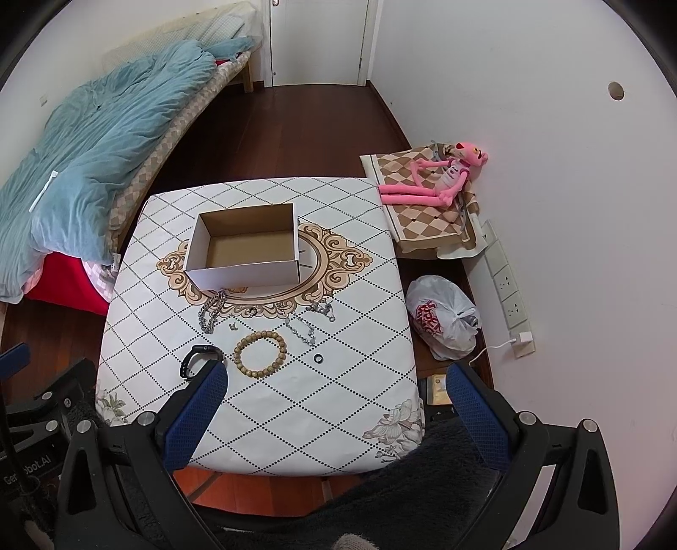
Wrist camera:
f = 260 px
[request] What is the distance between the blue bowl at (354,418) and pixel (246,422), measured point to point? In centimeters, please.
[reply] not in view
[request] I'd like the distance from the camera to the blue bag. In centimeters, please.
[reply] not in view
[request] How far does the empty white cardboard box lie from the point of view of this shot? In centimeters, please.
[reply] 45.8
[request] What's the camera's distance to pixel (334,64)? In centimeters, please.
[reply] 170.7
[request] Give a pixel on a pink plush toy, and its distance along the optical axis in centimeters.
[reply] (457,171), 75.6 centimeters
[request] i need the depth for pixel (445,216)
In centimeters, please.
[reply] 86.4
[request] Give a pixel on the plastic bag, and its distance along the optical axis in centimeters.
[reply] (444,315), 72.2 centimeters
